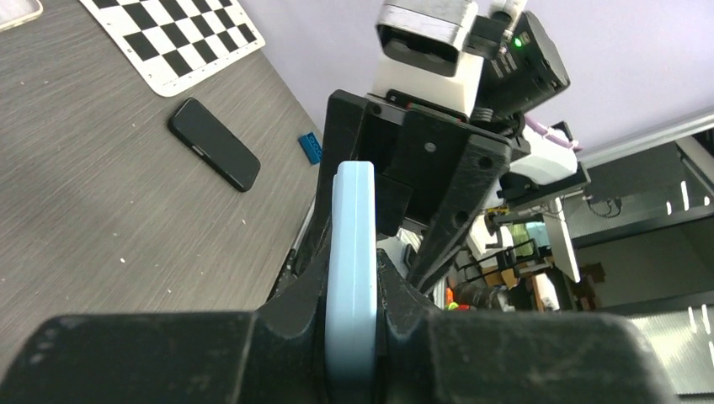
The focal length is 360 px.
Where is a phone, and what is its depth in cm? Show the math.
Position in the image: (197, 128)
Edge pixels: (177, 110), (254, 178)
Size in pixels = sqrt((254 - 177)**2 + (178 - 110)**2) = 103 px
True size ~ 14.8 cm
Depth = focal length * true size / size in pixels = 360 * 14.8 / 103 = 51.7 cm
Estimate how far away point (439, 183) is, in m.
0.221
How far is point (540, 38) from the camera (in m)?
0.226
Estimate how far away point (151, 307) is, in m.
0.400
